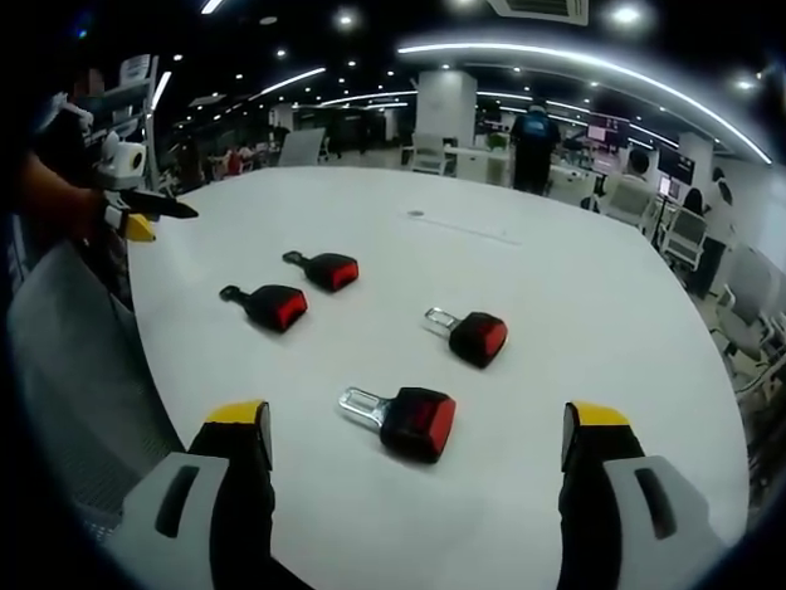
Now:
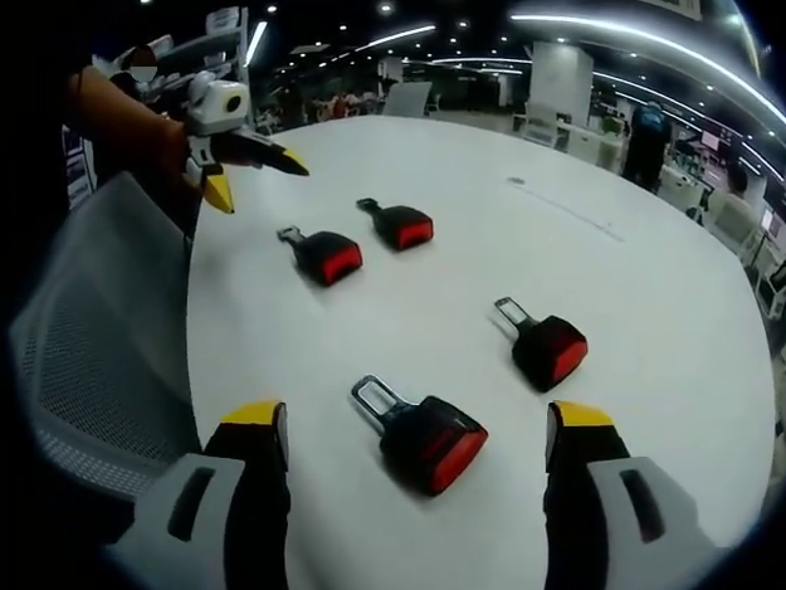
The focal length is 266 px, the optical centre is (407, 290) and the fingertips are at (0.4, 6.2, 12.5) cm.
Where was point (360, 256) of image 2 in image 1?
[304, 300]
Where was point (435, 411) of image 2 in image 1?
[412, 395]
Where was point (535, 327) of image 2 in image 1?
[461, 324]
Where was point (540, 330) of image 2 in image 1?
[466, 325]
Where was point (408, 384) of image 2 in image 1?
[379, 387]
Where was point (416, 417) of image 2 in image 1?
[399, 405]
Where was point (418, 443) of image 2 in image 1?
[408, 422]
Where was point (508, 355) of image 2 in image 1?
[446, 348]
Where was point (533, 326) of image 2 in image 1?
[460, 324]
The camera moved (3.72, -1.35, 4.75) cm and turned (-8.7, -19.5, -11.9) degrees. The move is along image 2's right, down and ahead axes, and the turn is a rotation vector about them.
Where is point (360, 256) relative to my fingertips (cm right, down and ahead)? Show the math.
Same point in image 1: (304, 300)
Lens distortion: too large to triangulate
Depth by eye ≈ 26.3 cm
Right of the camera = (x - centre x) * depth / focal length = (360 - 407) * 26.3 / 266 = -4.6 cm
Down from the camera = (y - centre y) * depth / focal length = (256 - 290) * 26.3 / 266 = -3.4 cm
Offset = (right, down, depth) - fingertips = (-4.6, -3.4, 26.3) - (0.4, 6.2, 12.5) = (-5.0, -9.6, 13.8) cm
Between the fingers? no
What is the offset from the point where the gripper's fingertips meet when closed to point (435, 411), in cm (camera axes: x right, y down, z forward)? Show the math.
Same point in image 1: (412, 395)
Lens distortion: small
Without the rotation = (412, 395) rotated by (8.7, 19.5, 11.9) degrees = (485, 363)
Parallax in x = 485 - 435 = 50 px
Pixels from centre = 485 - 407 = 78 px
Depth = (focal length * move right - pixels from centre * move ahead) / parallax = (266 * 3.72 - 78 * 4.75) / 50 = (989.52 - 370.5) / 50 = 619.02 / 50 = 12.4 cm
Right of the camera ≈ 1.4 cm
Down from the camera ≈ 6.1 cm
Offset = (right, down, depth) - fingertips = (1.4, 6.1, 12.4) - (0.4, 6.2, 12.5) = (1.0, -0.1, -0.1) cm
Between the fingers? yes
